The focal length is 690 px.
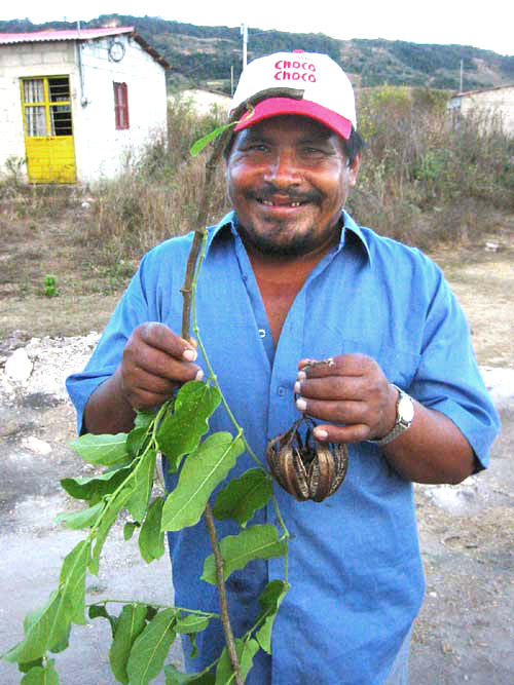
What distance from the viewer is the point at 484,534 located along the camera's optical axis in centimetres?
355

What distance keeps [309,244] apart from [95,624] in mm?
2192

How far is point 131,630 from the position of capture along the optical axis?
131 centimetres

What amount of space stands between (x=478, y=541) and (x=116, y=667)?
2639 mm

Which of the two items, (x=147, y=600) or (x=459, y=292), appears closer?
(x=147, y=600)

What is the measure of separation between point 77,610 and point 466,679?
214 cm

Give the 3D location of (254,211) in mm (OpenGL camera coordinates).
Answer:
(-6, 299, -1559)

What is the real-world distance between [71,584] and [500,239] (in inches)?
492

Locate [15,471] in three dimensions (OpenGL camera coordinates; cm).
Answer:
(-146, -78, -414)

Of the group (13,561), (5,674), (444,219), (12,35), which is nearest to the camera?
(5,674)

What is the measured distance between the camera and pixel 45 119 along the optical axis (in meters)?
15.5

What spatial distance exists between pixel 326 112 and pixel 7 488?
320 centimetres

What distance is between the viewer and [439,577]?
10.6 feet

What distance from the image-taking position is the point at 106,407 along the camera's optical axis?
1.50m

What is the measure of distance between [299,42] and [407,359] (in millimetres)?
62306

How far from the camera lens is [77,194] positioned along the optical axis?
14.6 m

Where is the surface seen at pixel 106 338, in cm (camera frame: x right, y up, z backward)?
(-36, 1, -165)

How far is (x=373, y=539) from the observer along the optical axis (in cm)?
157

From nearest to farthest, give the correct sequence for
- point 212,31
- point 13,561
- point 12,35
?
point 13,561 → point 12,35 → point 212,31

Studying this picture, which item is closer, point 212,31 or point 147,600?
point 147,600

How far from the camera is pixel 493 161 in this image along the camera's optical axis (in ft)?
45.9

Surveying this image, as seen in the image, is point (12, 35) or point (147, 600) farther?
point (12, 35)

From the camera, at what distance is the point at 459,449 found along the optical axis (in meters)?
1.47
